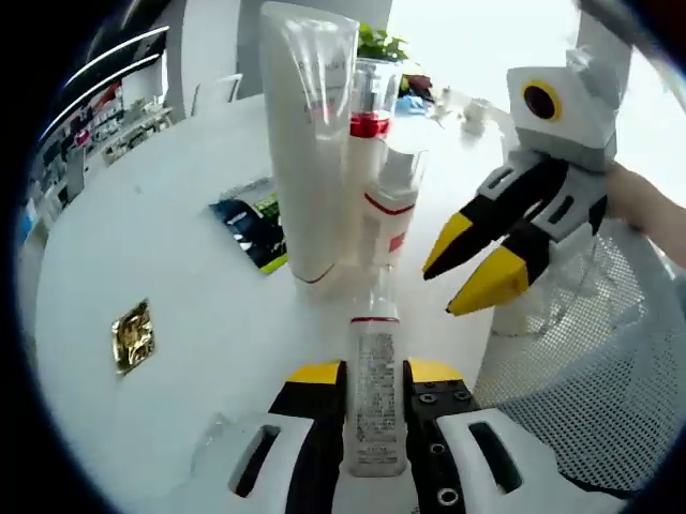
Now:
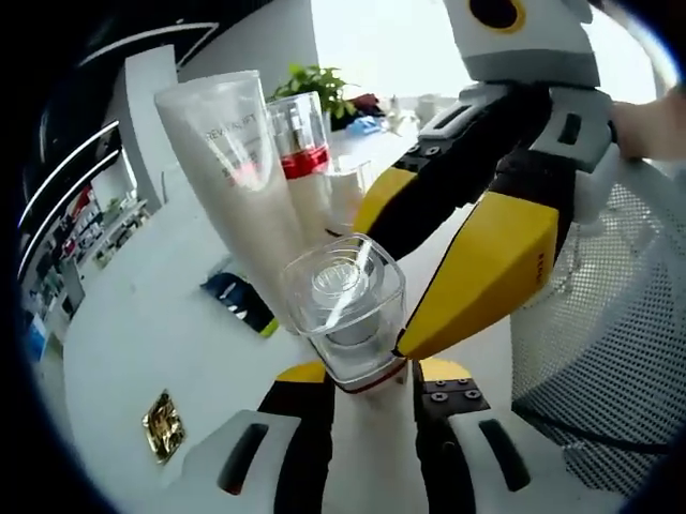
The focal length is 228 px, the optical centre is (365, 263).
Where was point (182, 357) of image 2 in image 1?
[173, 273]
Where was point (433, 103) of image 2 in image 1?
[485, 109]
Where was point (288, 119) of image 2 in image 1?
[368, 79]
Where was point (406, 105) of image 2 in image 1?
[458, 100]
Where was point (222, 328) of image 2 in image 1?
[223, 255]
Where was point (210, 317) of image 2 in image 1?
[213, 241]
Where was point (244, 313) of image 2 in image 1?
[249, 244]
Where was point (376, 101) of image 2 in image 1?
[430, 85]
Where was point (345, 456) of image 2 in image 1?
hidden
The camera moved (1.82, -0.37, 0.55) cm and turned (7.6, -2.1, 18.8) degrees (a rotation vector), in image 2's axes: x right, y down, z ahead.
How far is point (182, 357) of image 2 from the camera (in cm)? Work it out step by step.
Match in image 1: (173, 273)
Lens distortion: too large to triangulate
Depth by eye ≈ 16.5 cm
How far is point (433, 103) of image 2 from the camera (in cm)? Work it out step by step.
Match in image 1: (485, 109)
Lens distortion: too large to triangulate
Depth by eye ≈ 66.3 cm
